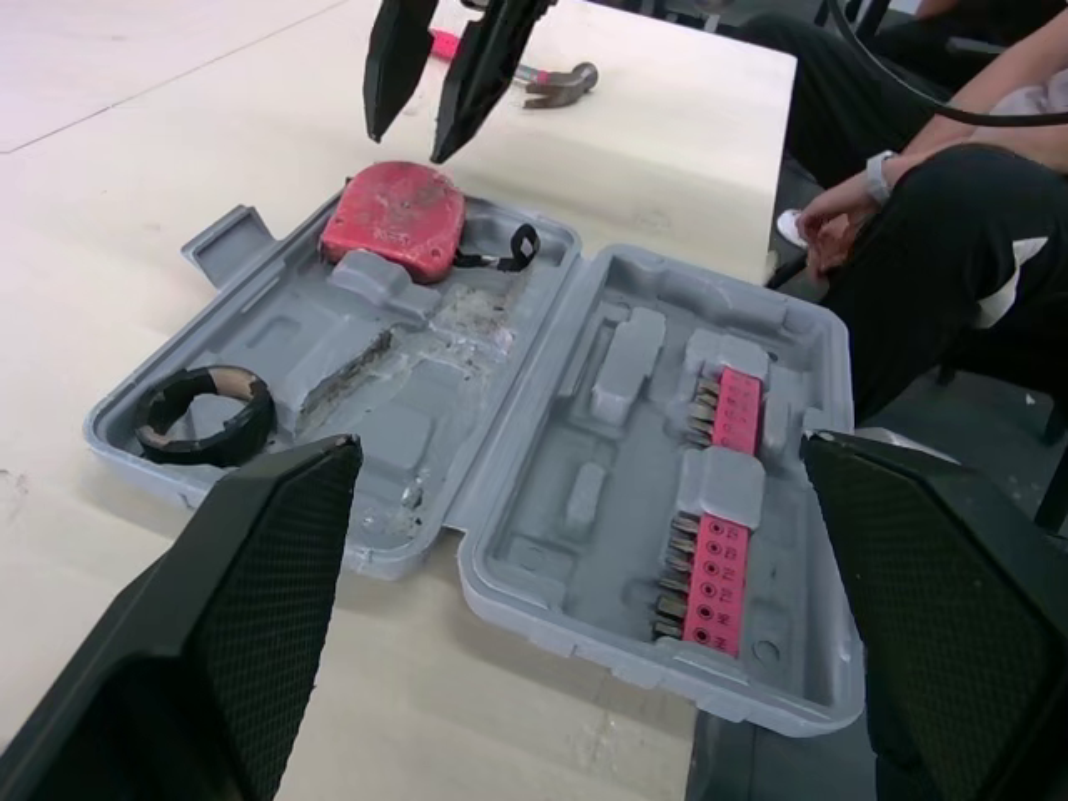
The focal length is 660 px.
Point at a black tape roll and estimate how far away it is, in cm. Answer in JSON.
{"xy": [161, 408], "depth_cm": 22.3}
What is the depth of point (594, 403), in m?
0.253
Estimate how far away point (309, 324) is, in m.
0.269
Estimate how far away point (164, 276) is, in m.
0.296
